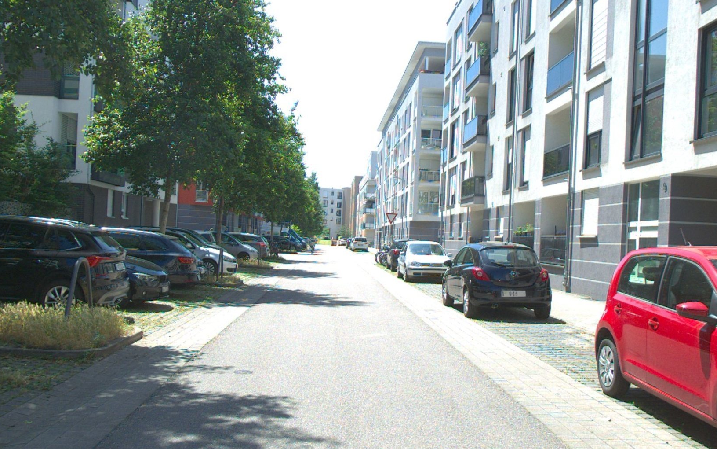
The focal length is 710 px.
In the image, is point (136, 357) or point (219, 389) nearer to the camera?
point (219, 389)

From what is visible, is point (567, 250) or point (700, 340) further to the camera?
point (567, 250)

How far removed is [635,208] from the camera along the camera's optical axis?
1863 cm

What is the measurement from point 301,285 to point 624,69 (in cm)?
1096

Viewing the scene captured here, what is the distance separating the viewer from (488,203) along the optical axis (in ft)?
112

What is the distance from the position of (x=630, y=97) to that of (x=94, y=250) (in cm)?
1399

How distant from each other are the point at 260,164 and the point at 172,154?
13618mm

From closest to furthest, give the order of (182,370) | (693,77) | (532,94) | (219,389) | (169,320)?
(219,389) < (182,370) < (169,320) < (693,77) < (532,94)

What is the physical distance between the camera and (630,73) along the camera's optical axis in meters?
18.7

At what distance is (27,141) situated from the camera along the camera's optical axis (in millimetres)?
25239

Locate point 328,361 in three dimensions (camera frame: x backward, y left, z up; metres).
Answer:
(-8.57, 0.36, -1.58)

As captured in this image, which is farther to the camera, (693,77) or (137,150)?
(137,150)

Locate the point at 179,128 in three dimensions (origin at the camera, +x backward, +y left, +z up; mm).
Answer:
(-19838, 5006, 2550)

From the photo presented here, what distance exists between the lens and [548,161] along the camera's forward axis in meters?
25.6

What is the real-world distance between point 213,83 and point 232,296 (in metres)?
6.48

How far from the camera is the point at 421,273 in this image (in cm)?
2517

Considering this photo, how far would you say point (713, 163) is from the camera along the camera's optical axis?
1439cm

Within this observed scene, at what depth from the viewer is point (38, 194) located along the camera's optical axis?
2515cm

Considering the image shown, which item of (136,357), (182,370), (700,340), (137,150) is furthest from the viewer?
(137,150)

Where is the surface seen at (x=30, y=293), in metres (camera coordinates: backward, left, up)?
(-10.95, 5.09, -1.02)

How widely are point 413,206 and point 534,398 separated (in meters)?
57.6

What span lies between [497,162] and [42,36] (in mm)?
26377

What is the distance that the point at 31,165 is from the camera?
29.6 meters
